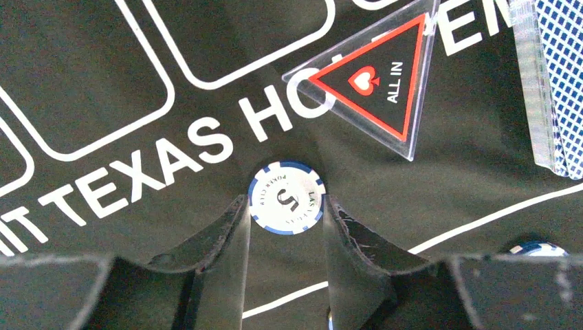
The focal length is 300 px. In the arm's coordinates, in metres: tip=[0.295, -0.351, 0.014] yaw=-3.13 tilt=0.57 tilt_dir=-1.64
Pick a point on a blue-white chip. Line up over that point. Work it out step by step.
Blue-white chip: at (286, 192)
Where the gripper would land: (288, 199)
Error right in the image ≈ -0.001 m
Error up in the image ≈ 0.003 m
Image right, in the arm's axes = (cos(yaw), sin(yaw)) = (cos(-3.13), sin(-3.13)) = (-1.000, -0.012)
Image up, in the arm's axes = (-sin(yaw), cos(yaw)) = (0.012, -1.000)
Move = error right * image right + error up * image up = -0.001 * (-1.000, -0.012) + 0.003 * (0.012, -1.000) = (0.001, -0.003) m
New position = tip + move = (0.295, -0.351) + (0.001, -0.003) = (0.296, -0.354) m
Distance to move = sqrt(0.001^2 + (-0.003)^2) = 0.003 m
Already lined up (within 0.02 m)? 0.003 < 0.02, so yes
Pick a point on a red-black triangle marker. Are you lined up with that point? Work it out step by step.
Red-black triangle marker: at (371, 79)
Where the gripper would land: (288, 199)
Error right in the image ≈ 0.036 m
Error up in the image ≈ 0.059 m
Image right, in the arm's axes = (cos(yaw), sin(yaw)) = (cos(-3.13), sin(-3.13)) = (-1.000, -0.012)
Image up, in the arm's axes = (-sin(yaw), cos(yaw)) = (0.012, -1.000)
Move = error right * image right + error up * image up = 0.036 * (-1.000, -0.012) + 0.059 * (0.012, -1.000) = (-0.035, -0.059) m
New position = tip + move = (0.295, -0.351) + (-0.035, -0.059) = (0.260, -0.410) m
Distance to move = sqrt((-0.035)^2 + (-0.059)^2) = 0.069 m
Lined up (within 0.02 m)? 0.069 >= 0.02, so no
